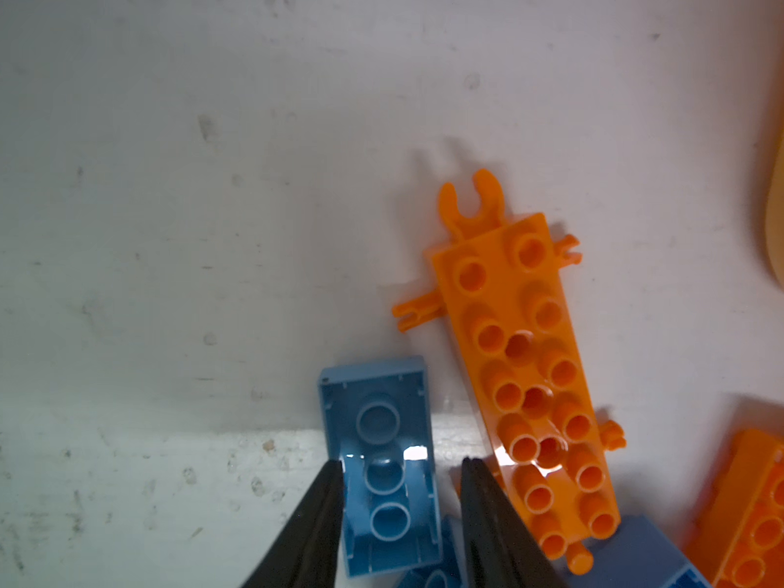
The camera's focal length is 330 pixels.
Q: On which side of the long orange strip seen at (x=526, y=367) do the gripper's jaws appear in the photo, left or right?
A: Left.
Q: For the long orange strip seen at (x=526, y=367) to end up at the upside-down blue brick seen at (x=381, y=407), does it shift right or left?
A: Left.
